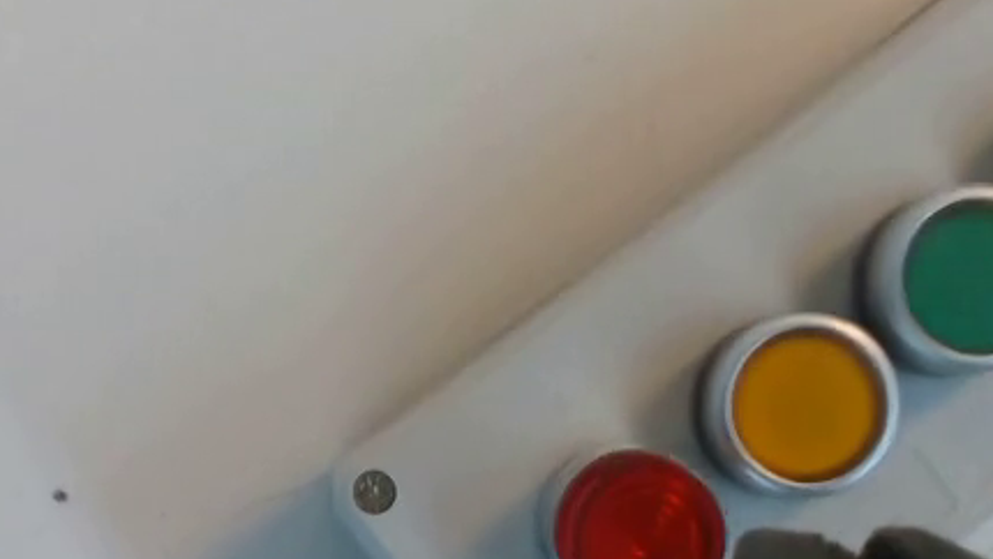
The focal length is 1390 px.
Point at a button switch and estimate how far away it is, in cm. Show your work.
Pixel: (640, 530)
Endpoints: (539, 532), (726, 532)
Size in pixels = 726 - 539 = 187 px
Physical size ≈ 2.9 cm
Depth = focal length · physical size / size in pixels = 1390 · 2.9 / 187 = 21.6 cm
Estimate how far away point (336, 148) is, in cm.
31.0
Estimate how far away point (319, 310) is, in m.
0.308
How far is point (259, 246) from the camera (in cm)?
30.9
